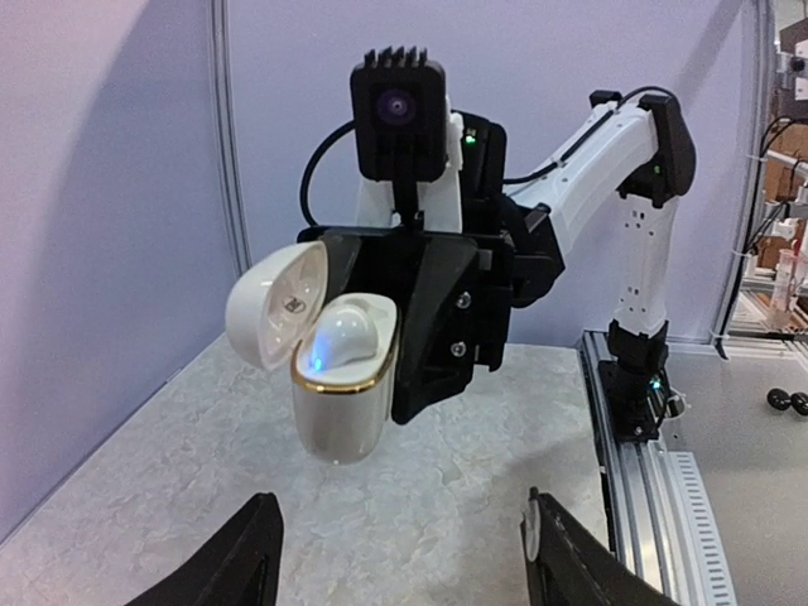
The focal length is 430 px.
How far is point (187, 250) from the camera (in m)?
0.753
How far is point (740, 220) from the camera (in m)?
0.615
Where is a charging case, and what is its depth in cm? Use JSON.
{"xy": [275, 312], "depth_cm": 9.3}
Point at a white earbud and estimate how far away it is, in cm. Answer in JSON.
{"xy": [346, 335], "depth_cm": 9.2}
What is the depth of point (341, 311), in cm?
9.7
